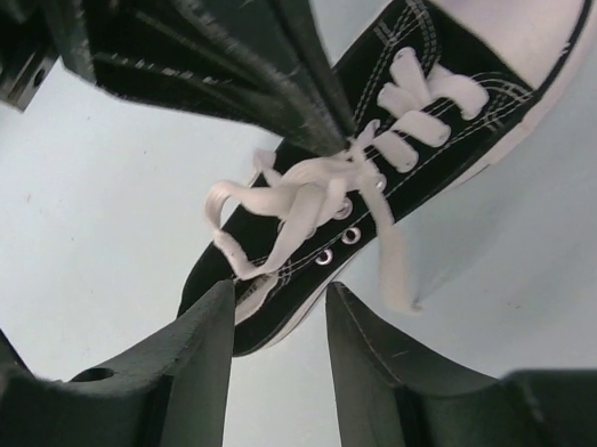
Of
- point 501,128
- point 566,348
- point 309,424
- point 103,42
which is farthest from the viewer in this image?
point 309,424

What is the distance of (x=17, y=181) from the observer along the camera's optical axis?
0.326 meters

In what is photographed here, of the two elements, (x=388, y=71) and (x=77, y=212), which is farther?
(x=77, y=212)

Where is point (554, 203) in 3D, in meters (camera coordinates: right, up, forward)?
(0.123, 0.009, 0.218)

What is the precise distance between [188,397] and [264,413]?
0.206m

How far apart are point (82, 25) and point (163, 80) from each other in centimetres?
3.8

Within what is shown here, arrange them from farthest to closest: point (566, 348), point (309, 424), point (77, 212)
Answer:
1. point (77, 212)
2. point (309, 424)
3. point (566, 348)

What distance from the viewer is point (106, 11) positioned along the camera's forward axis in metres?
0.106

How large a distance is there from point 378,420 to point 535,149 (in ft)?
0.634

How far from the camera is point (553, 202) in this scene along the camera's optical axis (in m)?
0.218

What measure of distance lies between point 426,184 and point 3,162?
31.0cm

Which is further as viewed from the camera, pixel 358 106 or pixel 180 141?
pixel 180 141

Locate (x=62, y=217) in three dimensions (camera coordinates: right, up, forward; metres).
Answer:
(-0.170, 0.004, 0.313)

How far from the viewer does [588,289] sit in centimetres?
21.3

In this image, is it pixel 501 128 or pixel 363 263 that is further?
pixel 363 263

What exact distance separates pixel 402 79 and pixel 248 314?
0.123 metres

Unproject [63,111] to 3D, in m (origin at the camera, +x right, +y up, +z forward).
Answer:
(-0.167, 0.080, 0.311)

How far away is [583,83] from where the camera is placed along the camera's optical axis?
0.213 metres

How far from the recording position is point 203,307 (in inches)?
4.57

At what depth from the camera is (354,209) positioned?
0.628 feet

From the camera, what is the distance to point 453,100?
178mm

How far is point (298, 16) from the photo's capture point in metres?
0.113

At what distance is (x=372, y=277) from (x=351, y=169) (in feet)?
0.331
